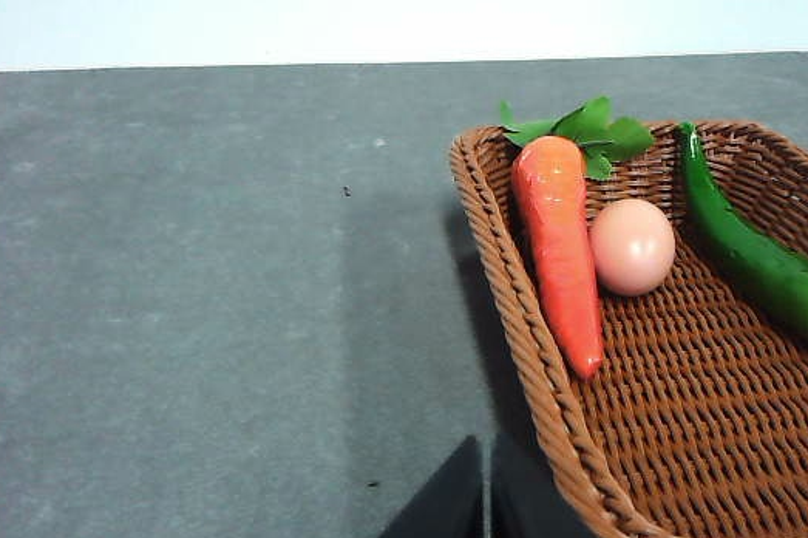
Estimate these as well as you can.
When you look at this photo, can you tell me which of the two, the green pepper or the basket, is positioned farther away from the camera that took it? Format: JSON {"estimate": "green pepper"}
check: width of the egg < 70 mm? Format: JSON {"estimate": true}
How far from the camera would you say the carrot is (millimetres)? Format: JSON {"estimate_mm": 331}
What is the distance between the camera and the egg (millimetres)? Format: JSON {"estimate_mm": 336}
distance from the carrot at (561, 245) to the green pepper at (770, 262) (millimetres)? Format: JSON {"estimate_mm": 102}
